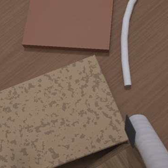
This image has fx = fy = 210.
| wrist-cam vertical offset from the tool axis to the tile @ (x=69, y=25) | 3.4 cm up. |
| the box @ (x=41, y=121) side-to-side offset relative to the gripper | 1.0 cm left. |
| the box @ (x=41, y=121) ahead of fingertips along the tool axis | 4.7 cm. |
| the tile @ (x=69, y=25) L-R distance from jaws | 1.2 cm right. |
